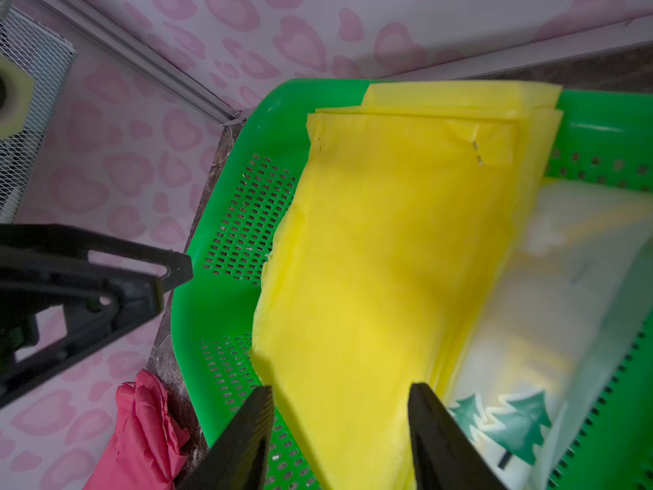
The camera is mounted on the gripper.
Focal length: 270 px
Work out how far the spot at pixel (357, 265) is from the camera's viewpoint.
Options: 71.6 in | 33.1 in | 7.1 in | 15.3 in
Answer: 7.1 in
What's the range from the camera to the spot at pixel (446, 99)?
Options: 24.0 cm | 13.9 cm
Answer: 13.9 cm
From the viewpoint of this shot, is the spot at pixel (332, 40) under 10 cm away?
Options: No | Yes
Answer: No
